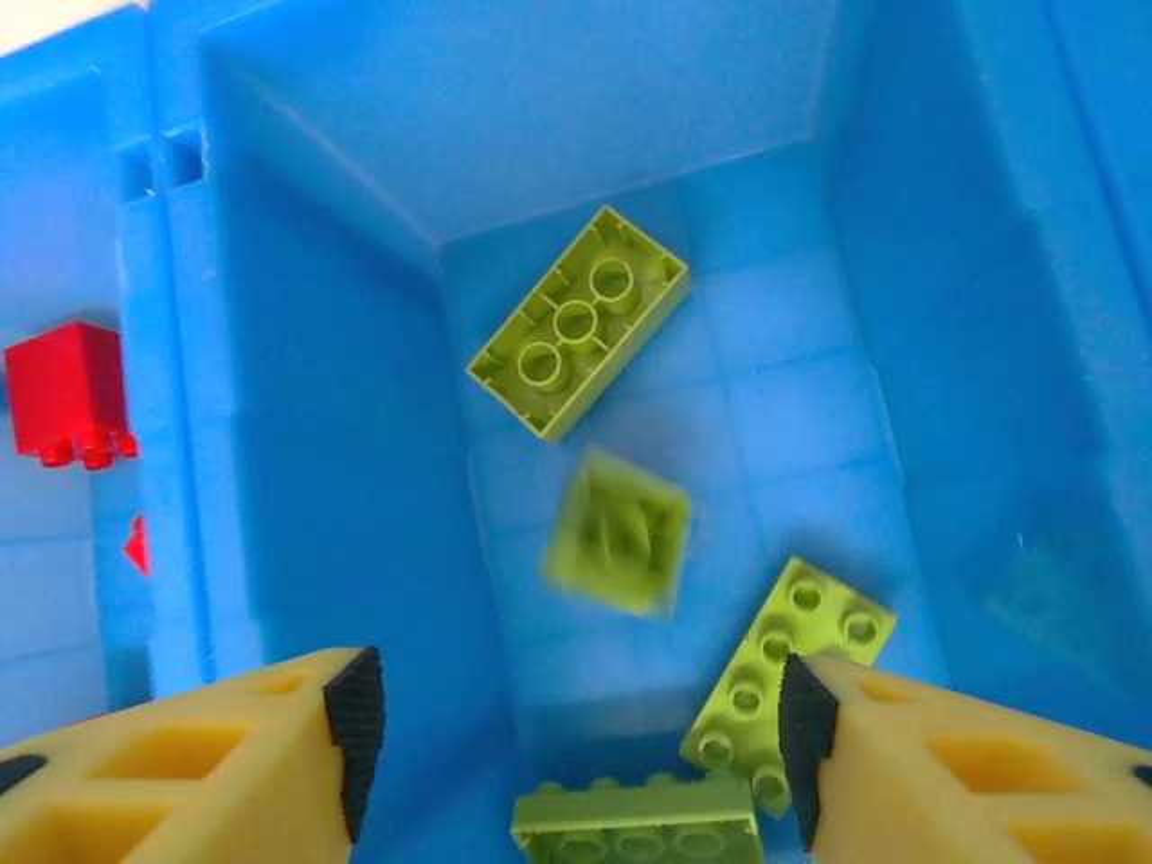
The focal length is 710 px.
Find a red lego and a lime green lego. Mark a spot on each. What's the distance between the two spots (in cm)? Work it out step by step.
Red lego: at (67, 393), depth: about 23.3 cm
Lime green lego: at (618, 531), depth: about 18.3 cm
Gap across the image: about 18.4 cm
Depth gap = 23.3 - 18.3 = 5.0 cm
Total distance = sqrt(gap across the image^2 + depth gap^2) = sqrt(18.4^2 + 5.0^2) = 19.1 cm
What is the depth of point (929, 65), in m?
0.119
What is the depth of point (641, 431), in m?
0.217
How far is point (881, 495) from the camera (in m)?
0.199
